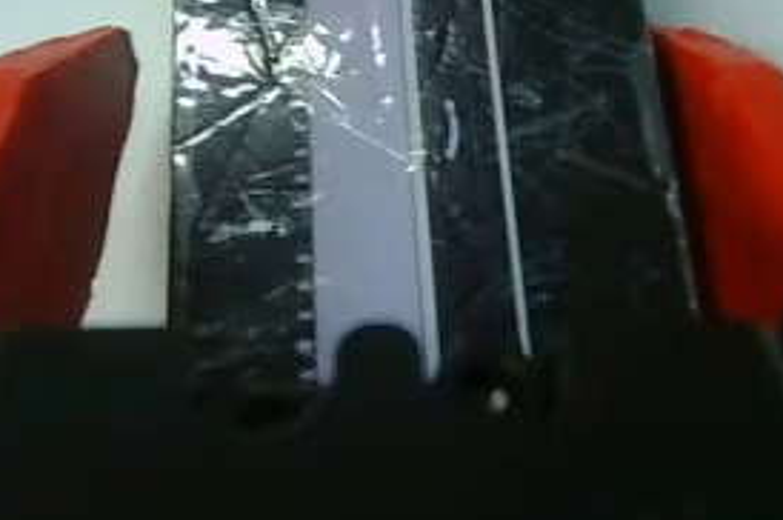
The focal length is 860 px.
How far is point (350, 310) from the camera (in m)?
0.098
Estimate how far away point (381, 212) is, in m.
0.101
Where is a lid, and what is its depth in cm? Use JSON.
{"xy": [390, 32], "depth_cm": 10.8}
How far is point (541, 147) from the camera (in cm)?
10.1
